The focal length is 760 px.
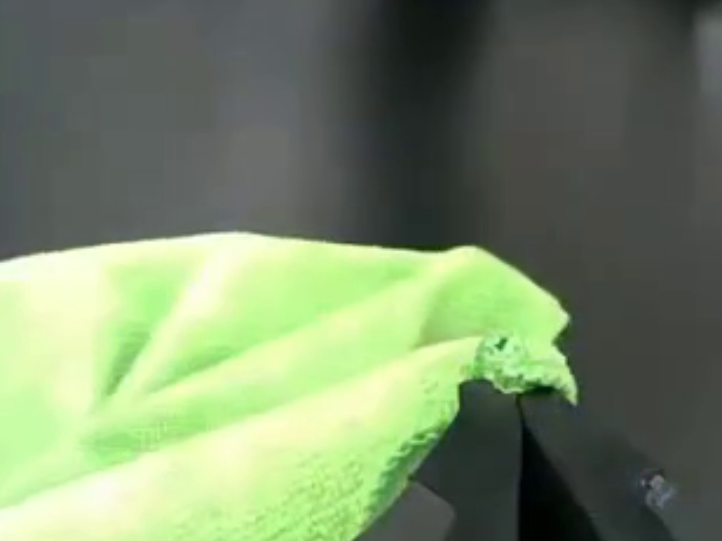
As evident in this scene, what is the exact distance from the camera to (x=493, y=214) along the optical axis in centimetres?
29.5

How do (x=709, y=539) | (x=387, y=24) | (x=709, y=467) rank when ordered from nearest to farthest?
(x=709, y=539) → (x=709, y=467) → (x=387, y=24)

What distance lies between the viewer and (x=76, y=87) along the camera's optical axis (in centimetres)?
30.9

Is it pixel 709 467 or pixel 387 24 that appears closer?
pixel 709 467

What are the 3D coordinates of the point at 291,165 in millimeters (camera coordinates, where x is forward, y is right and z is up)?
(301, -26, 41)

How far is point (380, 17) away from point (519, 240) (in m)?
0.122

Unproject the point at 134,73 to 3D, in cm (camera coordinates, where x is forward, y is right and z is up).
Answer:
(31.5, -8.9, 7.8)

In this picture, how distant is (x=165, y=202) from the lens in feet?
0.945

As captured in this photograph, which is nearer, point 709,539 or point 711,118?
point 709,539

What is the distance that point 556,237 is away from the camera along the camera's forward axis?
11.50 inches

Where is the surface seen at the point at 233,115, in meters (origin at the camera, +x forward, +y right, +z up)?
(0.309, -0.049, 0.061)

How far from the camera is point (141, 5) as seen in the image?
1.090 ft

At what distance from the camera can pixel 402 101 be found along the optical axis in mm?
318

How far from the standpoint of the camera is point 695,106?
12.98 inches

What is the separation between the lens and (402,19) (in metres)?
0.338

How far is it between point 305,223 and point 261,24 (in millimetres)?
101

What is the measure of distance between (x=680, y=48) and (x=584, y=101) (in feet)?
0.205

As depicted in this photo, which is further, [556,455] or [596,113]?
[596,113]

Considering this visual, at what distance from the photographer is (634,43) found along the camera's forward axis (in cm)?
34.2

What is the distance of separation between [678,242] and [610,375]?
70 millimetres

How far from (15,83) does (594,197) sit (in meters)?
0.230

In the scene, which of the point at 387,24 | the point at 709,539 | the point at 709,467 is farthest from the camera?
the point at 387,24

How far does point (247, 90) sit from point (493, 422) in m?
0.254
